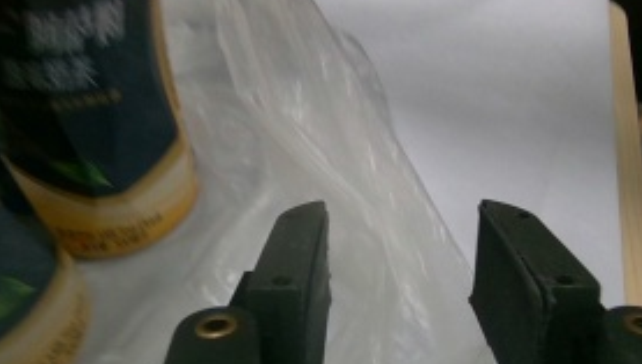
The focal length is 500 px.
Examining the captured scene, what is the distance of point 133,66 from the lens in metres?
0.14

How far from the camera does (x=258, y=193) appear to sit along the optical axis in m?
0.20

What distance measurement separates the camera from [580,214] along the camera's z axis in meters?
0.21

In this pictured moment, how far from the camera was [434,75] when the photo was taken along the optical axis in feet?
0.87

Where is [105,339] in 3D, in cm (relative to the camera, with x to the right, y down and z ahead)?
(-6.4, 4.7, 15.1)

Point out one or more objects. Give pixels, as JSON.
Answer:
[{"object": "bottle bases", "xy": [38, 191]}]

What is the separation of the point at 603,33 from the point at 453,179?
194 millimetres

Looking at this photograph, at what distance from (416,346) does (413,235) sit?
4.6 cm

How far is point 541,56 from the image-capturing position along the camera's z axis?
29.3 cm

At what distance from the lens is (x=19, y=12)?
114mm

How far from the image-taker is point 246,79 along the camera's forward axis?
0.24 meters

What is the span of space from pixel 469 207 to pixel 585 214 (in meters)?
0.05

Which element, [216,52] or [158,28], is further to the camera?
[216,52]

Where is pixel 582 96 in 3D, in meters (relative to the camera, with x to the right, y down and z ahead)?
(0.144, -0.047, 0.269)

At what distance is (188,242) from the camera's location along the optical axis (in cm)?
17.7

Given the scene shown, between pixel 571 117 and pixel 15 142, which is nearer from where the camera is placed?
pixel 15 142

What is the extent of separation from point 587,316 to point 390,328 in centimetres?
9.8

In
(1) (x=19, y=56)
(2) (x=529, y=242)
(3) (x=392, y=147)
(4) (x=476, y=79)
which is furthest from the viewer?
(4) (x=476, y=79)
